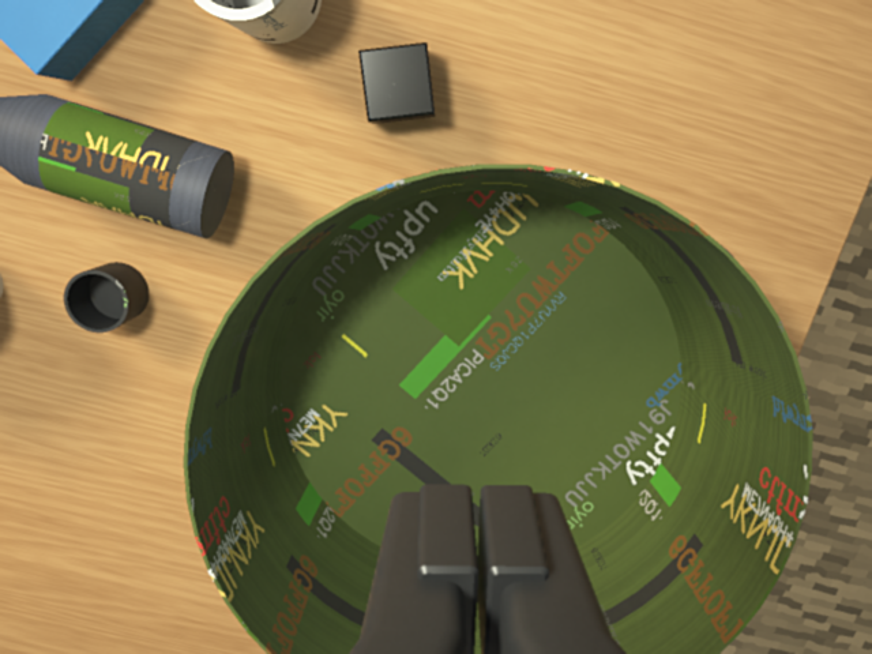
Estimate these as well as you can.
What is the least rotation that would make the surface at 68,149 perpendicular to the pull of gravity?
9 deg

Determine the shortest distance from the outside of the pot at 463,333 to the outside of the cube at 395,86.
3 cm

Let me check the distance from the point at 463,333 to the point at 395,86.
13 cm

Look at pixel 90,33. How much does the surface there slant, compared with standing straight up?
0 deg

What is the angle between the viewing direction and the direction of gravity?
14 deg

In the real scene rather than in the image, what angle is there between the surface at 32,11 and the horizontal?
0 deg

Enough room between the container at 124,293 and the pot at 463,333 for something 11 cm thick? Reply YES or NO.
NO

